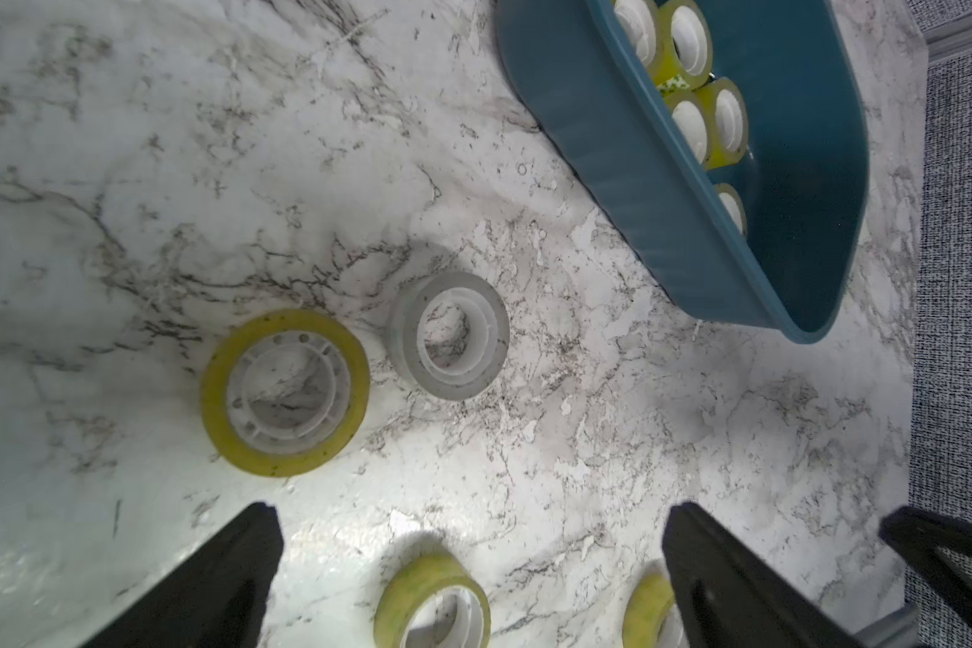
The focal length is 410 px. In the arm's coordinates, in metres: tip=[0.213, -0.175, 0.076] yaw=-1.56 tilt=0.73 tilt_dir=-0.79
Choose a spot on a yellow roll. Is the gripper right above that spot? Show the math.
Yellow roll: pixel (268, 447)
Where the gripper would land: (368, 438)
Offset right in the picture ≈ -0.036 m
Offset up in the picture ≈ 0.008 m (measured in the arm's xy plane; from this camera angle, the point appears below the landing spot)
Picture right, in the arm's axes = (cos(yaw), sin(yaw)) = (cos(-1.56), sin(-1.56)) = (0.011, -1.000)
Picture up, in the arm's axes = (-sin(yaw), cos(yaw)) = (1.000, 0.011)
Move = offset right · picture right + offset up · picture up = -0.036 · (0.011, -1.000) + 0.008 · (1.000, 0.011) = (0.008, 0.036) m
New position = tip + move = (0.213, -0.175) + (0.008, 0.036) = (0.221, -0.139) m
Distance to move = √(0.008² + 0.036²) = 0.037 m
Lined up (within 0.02 m)? 0.037 ≥ 0.02, so no
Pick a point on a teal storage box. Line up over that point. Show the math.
Teal storage box: pixel (785, 83)
Where the gripper would land: (368, 438)
Offset right in the picture ≈ 0.244 m
Offset up in the picture ≈ 0.170 m
Picture right, in the arm's axes = (cos(yaw), sin(yaw)) = (cos(-1.56), sin(-1.56)) = (0.011, -1.000)
Picture up, in the arm's axes = (-sin(yaw), cos(yaw)) = (1.000, 0.011)
Move = offset right · picture right + offset up · picture up = 0.244 · (0.011, -1.000) + 0.170 · (1.000, 0.011) = (0.173, -0.242) m
New position = tip + move = (0.213, -0.175) + (0.173, -0.242) = (0.386, -0.417) m
Distance to move = √(0.173² + (-0.242)²) = 0.297 m
Lined up before the move (within 0.02 m)? 0.297 ≥ 0.02, so no
